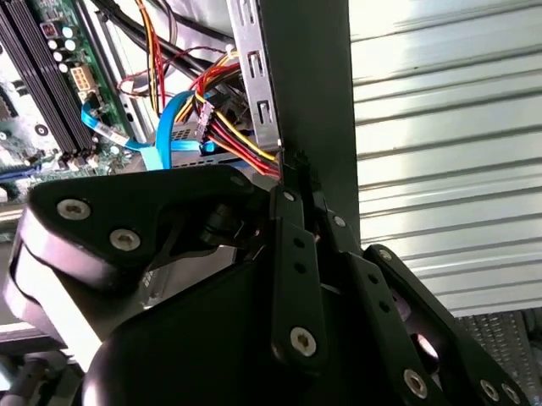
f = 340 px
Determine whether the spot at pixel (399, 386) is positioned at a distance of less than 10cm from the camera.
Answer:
yes
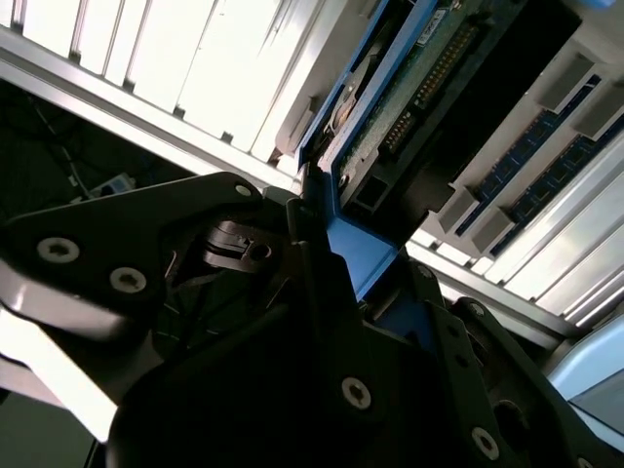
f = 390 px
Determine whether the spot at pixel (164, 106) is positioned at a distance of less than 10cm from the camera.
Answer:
no
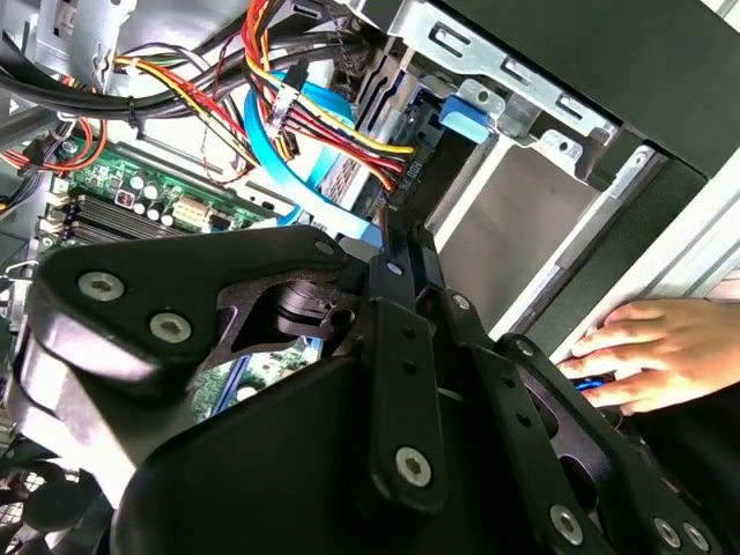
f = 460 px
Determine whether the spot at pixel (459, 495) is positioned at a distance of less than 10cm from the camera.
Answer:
yes
